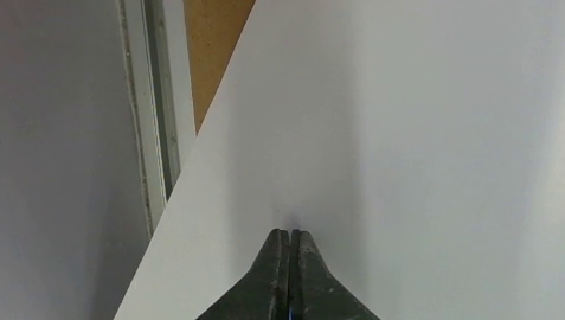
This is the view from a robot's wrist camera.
In this image, the depth of the sheet located at [518, 130] is roughly 118 mm.
The straight-line distance between the sheet located at [518, 130] and the surface at [70, 180] is 155 mm.
The depth of the surface at [192, 133] is 221 mm.
Along the camera's viewing axis, the surface at [168, 55] is 216 mm out.
Of the surface at [524, 198] and the surface at [128, 197], the shallower in depth is the surface at [524, 198].
